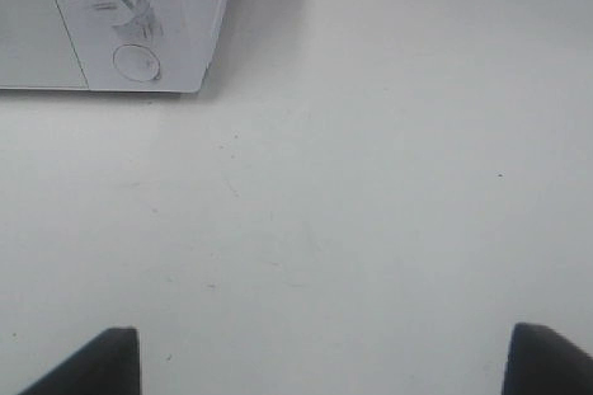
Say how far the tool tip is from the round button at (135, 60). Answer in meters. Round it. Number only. 0.43
